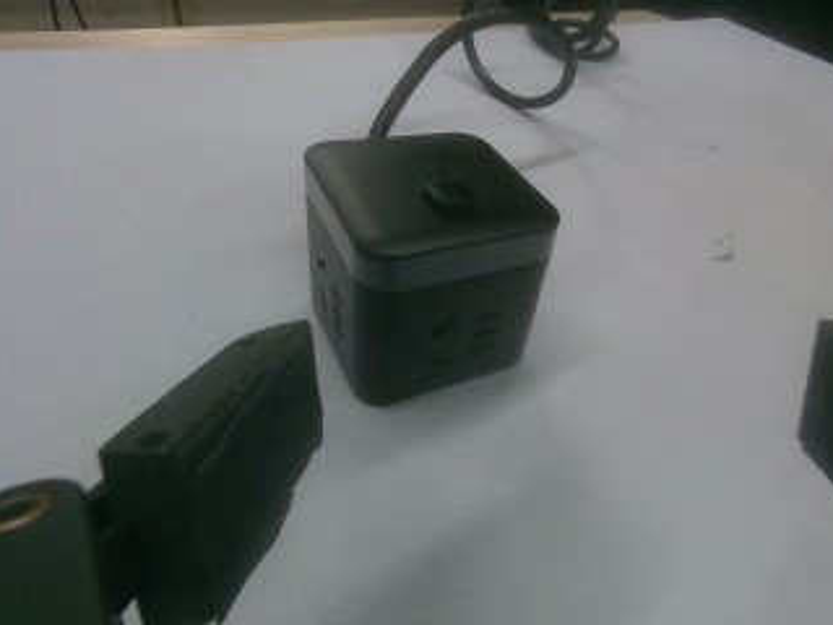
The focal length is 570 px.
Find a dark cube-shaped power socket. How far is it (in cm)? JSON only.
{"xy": [433, 225], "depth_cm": 14.3}
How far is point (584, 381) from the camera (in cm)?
19.1
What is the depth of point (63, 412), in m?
0.151
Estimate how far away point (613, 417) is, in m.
0.181
